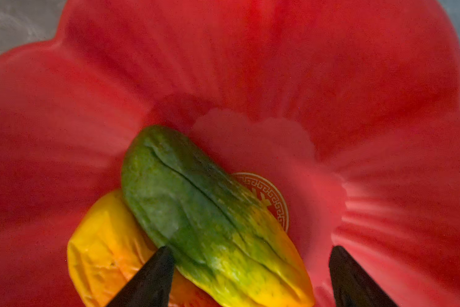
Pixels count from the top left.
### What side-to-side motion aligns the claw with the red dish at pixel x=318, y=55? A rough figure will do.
Right: 3 centimeters.

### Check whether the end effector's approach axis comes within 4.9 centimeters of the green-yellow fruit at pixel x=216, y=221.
Yes.

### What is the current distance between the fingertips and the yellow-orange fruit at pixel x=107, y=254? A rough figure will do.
7 centimeters.

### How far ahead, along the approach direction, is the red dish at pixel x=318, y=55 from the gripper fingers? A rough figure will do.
4 centimeters.

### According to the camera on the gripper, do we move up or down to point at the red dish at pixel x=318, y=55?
Up.

